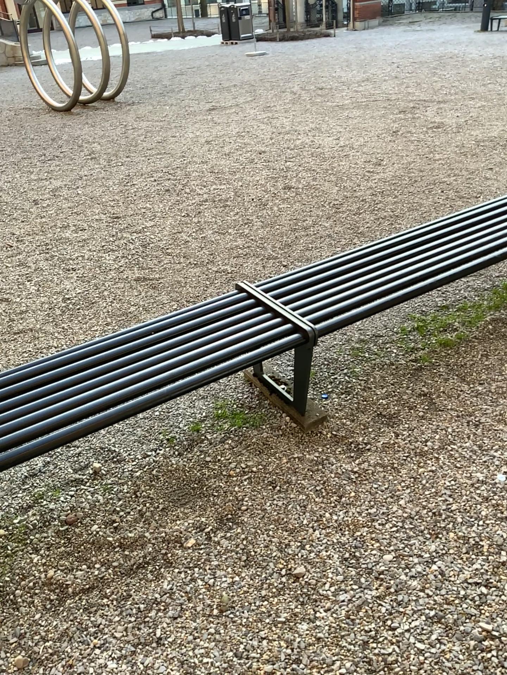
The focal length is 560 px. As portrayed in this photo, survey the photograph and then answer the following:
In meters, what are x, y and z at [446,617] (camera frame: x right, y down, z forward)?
(0.55, 0.81, 1.57)

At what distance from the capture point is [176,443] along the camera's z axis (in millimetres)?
2311

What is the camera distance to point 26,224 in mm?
4797

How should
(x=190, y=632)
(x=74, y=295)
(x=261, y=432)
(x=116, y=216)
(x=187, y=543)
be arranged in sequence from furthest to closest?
(x=116, y=216) → (x=74, y=295) → (x=261, y=432) → (x=187, y=543) → (x=190, y=632)

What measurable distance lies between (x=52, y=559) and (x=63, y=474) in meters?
0.41

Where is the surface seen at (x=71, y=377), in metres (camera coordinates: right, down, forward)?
(-0.63, 0.16, 1.94)

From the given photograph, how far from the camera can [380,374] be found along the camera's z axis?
103 inches

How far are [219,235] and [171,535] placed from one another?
2.79m

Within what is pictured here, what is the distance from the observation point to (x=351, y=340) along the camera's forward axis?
287 centimetres

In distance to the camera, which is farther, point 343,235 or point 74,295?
point 343,235

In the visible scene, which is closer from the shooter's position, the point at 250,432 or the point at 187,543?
the point at 187,543

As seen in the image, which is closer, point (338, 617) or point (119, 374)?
point (338, 617)

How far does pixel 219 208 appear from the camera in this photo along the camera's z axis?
15.6 feet

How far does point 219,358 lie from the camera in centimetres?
198

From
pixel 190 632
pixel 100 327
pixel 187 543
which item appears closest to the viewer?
pixel 190 632

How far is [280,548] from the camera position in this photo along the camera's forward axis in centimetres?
181

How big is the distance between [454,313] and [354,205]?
1882 mm

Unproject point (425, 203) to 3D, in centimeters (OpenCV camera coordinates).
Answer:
(138, -102, 446)

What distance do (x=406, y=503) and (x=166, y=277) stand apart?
234 centimetres

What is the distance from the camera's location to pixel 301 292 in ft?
7.65

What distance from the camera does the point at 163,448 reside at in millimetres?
2287

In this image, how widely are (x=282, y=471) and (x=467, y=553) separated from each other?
2.27 feet

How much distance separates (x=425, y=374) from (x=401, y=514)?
86 cm
